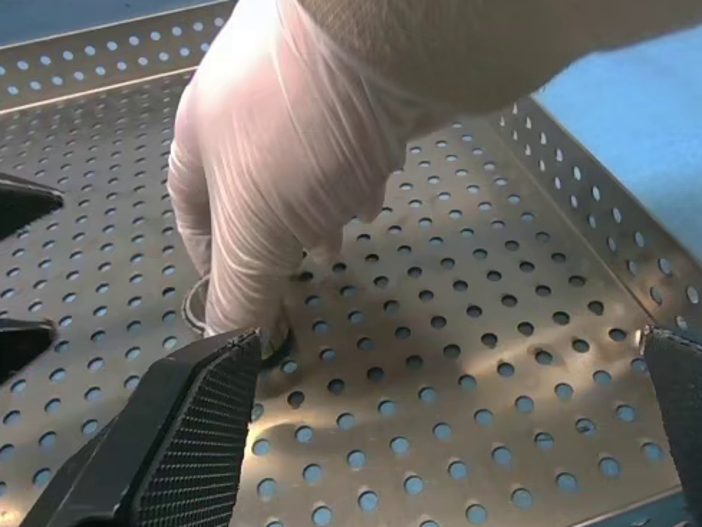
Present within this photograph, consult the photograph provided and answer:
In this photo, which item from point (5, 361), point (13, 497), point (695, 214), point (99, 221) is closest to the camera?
point (5, 361)

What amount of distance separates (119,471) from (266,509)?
134mm

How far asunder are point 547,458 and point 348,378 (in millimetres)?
77

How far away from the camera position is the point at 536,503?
17.1 centimetres

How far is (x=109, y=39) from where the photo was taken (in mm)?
378

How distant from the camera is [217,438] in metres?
0.080

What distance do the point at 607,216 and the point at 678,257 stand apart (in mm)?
41

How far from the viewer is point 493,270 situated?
24.7 centimetres

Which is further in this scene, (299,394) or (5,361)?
(299,394)

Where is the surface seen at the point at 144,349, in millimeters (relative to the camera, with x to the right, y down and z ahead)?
(-87, 37, 243)

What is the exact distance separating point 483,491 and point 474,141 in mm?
202

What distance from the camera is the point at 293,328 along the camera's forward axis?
237 millimetres

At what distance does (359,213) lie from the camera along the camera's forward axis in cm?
15.0

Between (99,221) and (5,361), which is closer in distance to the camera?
(5,361)

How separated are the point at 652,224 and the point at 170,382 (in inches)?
7.43

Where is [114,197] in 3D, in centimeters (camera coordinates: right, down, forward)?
(-13.4, -3.7, 33.0)

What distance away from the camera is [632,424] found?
0.186 meters

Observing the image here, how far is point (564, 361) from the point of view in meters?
0.208

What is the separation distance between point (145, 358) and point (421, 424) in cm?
11.9

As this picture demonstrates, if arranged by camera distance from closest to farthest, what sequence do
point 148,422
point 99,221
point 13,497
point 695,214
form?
1. point 148,422
2. point 13,497
3. point 695,214
4. point 99,221

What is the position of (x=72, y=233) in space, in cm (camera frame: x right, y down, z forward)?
(-14.9, -1.6, 31.2)

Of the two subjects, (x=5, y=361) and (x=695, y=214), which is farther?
(x=695, y=214)

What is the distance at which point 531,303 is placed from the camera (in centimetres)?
23.0
